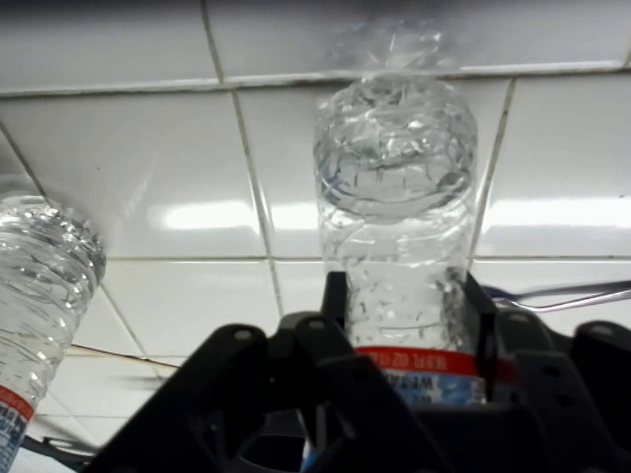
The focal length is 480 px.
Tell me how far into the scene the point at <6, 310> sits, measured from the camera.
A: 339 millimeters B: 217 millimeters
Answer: B: 217 millimeters
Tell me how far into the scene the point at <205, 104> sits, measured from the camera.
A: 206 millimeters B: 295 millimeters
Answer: A: 206 millimeters
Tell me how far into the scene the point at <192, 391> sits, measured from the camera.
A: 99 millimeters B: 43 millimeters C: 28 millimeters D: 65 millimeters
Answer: A: 99 millimeters
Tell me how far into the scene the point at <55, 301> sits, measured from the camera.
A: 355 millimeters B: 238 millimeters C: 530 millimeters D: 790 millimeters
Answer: B: 238 millimeters
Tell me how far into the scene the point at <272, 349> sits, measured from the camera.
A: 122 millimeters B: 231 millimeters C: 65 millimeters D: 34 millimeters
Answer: A: 122 millimeters
